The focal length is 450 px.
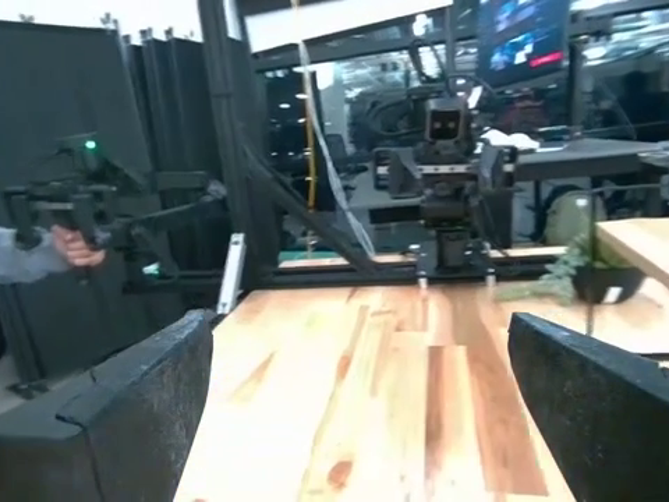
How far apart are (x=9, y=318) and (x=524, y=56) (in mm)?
2411

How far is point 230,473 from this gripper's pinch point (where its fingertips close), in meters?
0.327

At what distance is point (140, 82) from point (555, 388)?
2874mm

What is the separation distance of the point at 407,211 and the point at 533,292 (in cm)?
56.4

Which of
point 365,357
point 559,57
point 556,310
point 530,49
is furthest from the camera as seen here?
point 530,49

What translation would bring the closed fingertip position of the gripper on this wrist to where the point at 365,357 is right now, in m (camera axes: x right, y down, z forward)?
(0.029, 0.108, 0.431)

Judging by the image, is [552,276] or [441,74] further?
[441,74]

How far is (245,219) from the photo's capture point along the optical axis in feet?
2.631

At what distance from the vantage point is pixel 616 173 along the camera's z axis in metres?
1.115

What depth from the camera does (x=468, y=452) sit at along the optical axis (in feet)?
1.211

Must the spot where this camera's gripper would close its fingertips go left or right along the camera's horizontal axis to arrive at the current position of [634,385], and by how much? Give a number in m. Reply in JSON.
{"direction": "right", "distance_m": 0.038}

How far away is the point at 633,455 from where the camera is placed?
7.1 cm

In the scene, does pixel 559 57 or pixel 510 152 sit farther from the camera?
pixel 559 57

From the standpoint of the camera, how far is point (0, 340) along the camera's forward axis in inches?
96.03

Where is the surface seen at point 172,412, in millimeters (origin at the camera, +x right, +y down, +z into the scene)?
(-30, 30, 82)

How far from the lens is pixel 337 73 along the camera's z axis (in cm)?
343.7

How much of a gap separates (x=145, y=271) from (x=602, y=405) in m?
0.915

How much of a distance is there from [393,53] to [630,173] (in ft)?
8.637

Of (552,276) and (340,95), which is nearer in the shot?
(552,276)

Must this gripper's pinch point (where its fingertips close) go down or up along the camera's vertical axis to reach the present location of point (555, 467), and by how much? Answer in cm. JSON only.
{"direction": "down", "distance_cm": 14.6}

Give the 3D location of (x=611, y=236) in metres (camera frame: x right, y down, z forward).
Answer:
(0.247, -0.013, 0.405)

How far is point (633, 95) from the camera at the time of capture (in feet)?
11.212

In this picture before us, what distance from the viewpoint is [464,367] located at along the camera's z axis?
1.626 ft

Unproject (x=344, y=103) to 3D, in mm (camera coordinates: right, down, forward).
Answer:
(79, -1136, 3490)

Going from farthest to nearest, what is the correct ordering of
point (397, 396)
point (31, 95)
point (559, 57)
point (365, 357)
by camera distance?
point (31, 95) > point (559, 57) > point (365, 357) > point (397, 396)

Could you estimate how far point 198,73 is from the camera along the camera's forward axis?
9.145 feet

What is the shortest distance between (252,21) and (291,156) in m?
1.028
